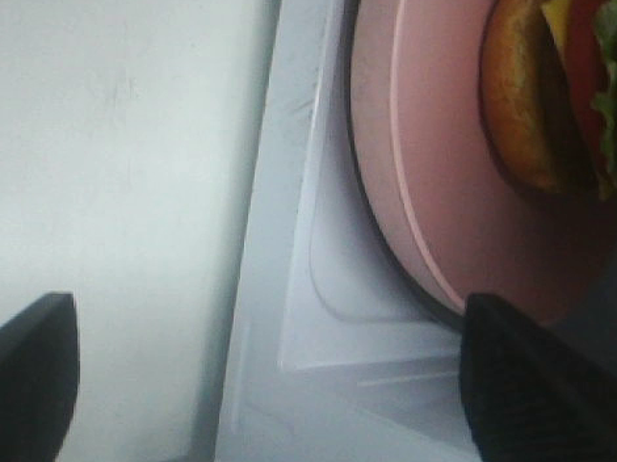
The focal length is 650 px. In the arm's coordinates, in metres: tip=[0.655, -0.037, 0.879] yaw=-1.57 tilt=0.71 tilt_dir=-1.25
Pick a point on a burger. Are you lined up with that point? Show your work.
Burger: pixel (586, 55)
Spot straight below the gripper: (17, 211)
Error right in the picture: about 0.180 m
Error up in the picture: about 0.054 m
Picture right, in the arm's axes = (cos(yaw), sin(yaw)) = (cos(-1.57), sin(-1.57)) = (0.001, -1.000)
Picture up, in the arm's axes = (-sin(yaw), cos(yaw)) = (1.000, 0.001)
Move = error right * picture right + error up * picture up = 0.180 * (0.001, -1.000) + 0.054 * (1.000, 0.001) = (0.054, -0.180) m
Goal = tip + move = (0.655, -0.037) + (0.054, -0.180) = (0.709, -0.217) m
Distance to move = sqrt(0.054^2 + (-0.180)^2) = 0.188 m
Lined up (within 0.02 m)? 0.188 >= 0.02, so no
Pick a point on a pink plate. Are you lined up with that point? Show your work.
Pink plate: pixel (466, 231)
Spot straight below the gripper: (17, 211)
Error right in the picture: about 0.158 m
Error up in the picture: about -0.018 m
Picture right, in the arm's axes = (cos(yaw), sin(yaw)) = (cos(-1.57), sin(-1.57)) = (0.001, -1.000)
Picture up, in the arm's axes = (-sin(yaw), cos(yaw)) = (1.000, 0.001)
Move = error right * picture right + error up * picture up = 0.158 * (0.001, -1.000) + (-0.018) * (1.000, 0.001) = (-0.018, -0.158) m
Goal = tip + move = (0.655, -0.037) + (-0.018, -0.158) = (0.637, -0.195) m
Distance to move = sqrt((-0.018)^2 + (-0.158)^2) = 0.159 m
Lined up (within 0.02 m)? 0.159 >= 0.02, so no
